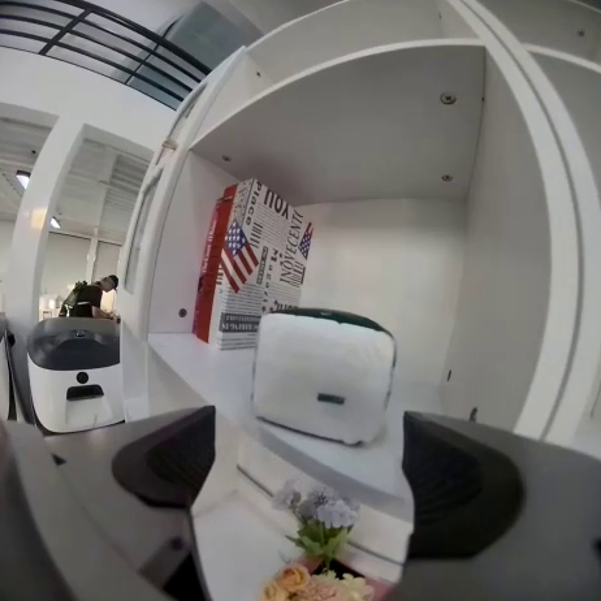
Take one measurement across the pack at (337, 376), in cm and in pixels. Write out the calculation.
True span ≈ 8.6 cm
Edge pixels: (255, 360), (390, 387)
Span in pixels = √((390 − 255)² + (387 − 360)²) = 138 px
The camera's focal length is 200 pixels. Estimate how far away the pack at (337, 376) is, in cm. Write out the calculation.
Distance from the camera = focal length × true span ÷ span in pixels = 200 × 8.6 ÷ 138 = 12.5 cm
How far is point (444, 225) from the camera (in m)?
0.262
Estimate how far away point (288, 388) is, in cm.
12.0
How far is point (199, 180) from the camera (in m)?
0.263
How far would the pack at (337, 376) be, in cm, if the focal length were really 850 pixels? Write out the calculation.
Distance from the camera = focal length × true span ÷ span in pixels = 850 × 8.6 ÷ 138 = 53.0 cm
